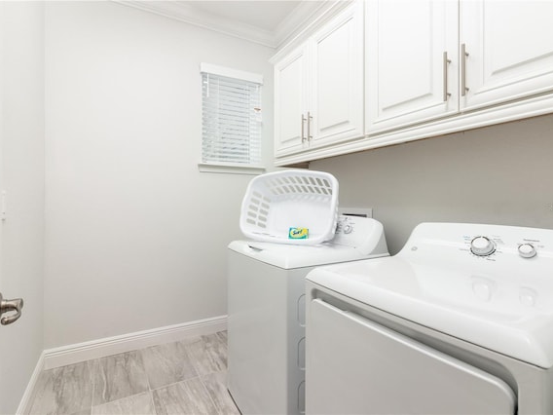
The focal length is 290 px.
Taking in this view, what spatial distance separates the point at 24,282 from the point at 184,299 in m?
1.13

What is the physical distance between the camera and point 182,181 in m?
2.36

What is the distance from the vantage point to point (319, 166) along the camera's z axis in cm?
227

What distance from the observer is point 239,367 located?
153 centimetres

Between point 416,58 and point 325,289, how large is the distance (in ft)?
3.28

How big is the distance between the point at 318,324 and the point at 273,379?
486 mm

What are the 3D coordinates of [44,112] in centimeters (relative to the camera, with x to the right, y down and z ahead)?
(-154, -63, 188)

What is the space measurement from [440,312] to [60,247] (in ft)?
7.45

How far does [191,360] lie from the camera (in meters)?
2.06

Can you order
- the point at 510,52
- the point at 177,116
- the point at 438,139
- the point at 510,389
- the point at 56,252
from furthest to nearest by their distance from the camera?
the point at 177,116
the point at 56,252
the point at 438,139
the point at 510,52
the point at 510,389

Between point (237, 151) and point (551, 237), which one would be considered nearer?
point (551, 237)

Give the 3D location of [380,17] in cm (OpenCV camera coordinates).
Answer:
(47, -87, 133)

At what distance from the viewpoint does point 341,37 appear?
60.9 inches

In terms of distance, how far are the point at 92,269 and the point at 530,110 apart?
8.25 feet

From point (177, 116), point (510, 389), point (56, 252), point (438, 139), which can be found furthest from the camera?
point (177, 116)

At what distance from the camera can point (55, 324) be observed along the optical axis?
1.95 m

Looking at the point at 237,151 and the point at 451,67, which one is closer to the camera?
the point at 451,67

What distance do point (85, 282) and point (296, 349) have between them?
1690mm

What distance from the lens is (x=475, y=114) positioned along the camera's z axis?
1.03 meters

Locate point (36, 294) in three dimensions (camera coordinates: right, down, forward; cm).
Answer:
(-146, 53, 171)

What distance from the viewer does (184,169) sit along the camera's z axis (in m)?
2.37

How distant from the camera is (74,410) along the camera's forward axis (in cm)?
156

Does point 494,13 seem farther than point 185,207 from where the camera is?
No
